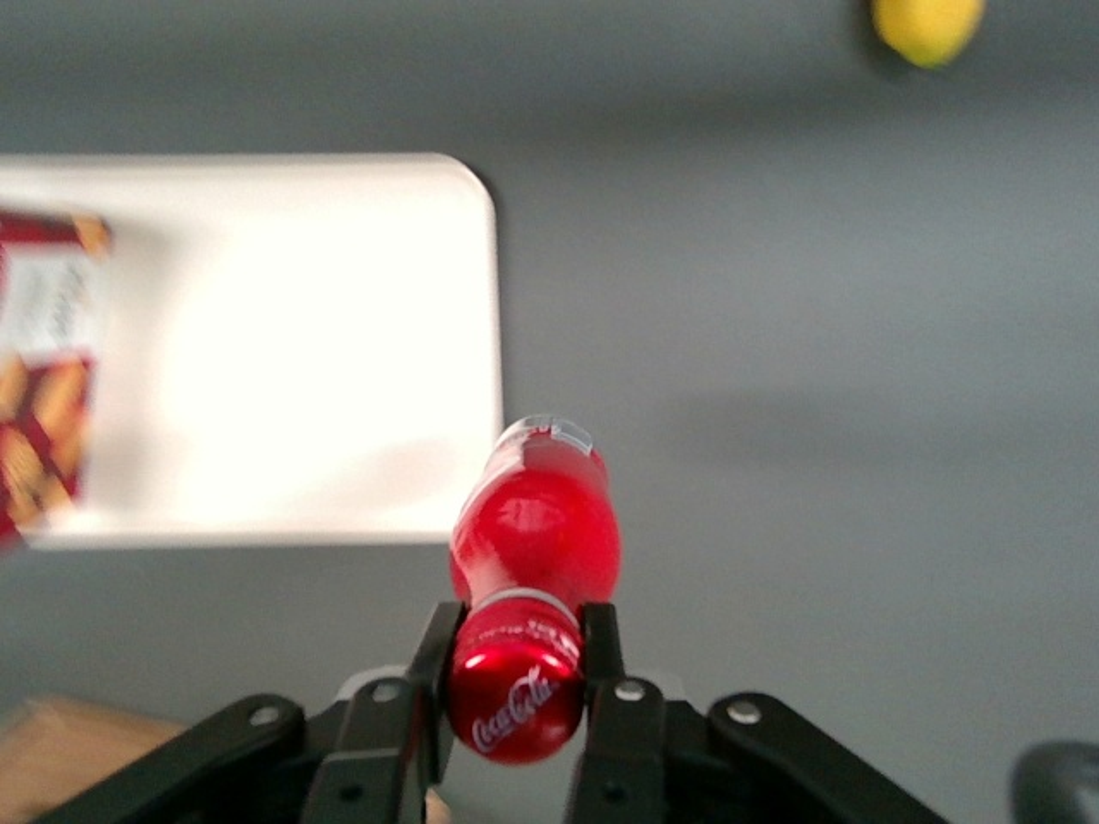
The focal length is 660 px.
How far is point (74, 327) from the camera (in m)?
0.412
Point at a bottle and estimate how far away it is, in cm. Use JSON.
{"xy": [536, 550], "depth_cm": 15.8}
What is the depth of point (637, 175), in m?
0.439
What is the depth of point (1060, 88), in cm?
43.2
